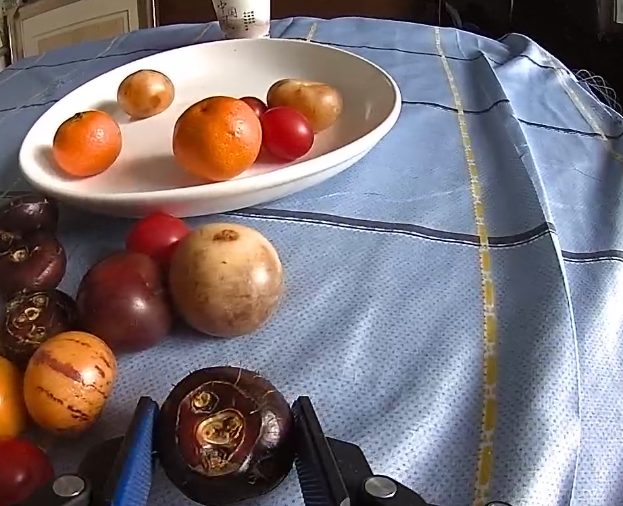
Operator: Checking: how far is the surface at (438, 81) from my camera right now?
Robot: The depth is 368 millimetres.
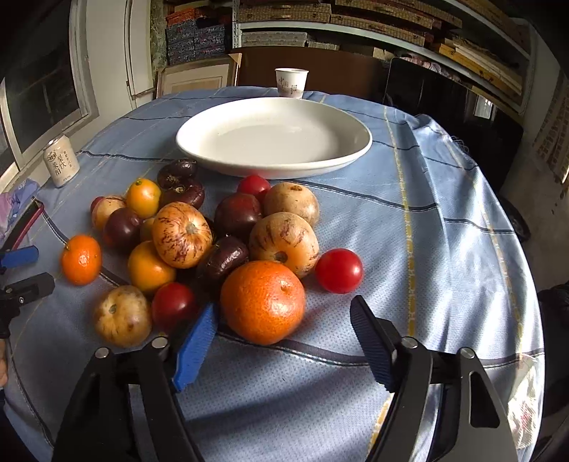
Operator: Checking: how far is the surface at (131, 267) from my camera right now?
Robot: The depth is 118 millimetres.
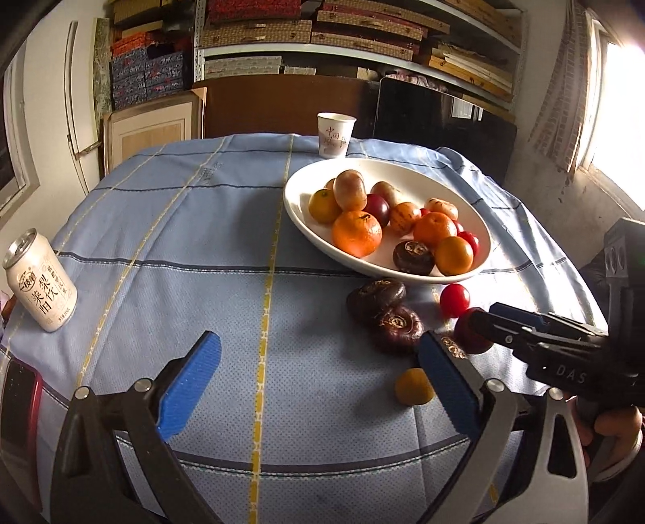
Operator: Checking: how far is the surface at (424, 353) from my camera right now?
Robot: The depth is 104 millimetres.
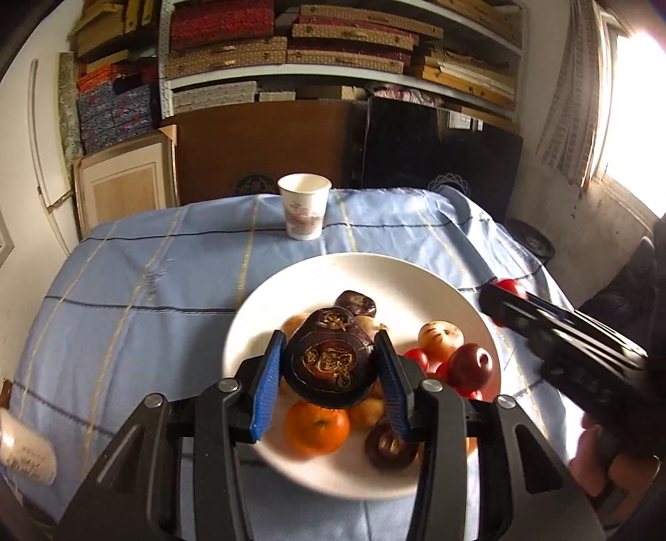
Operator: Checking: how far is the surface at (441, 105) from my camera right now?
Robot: The depth is 1077 millimetres.
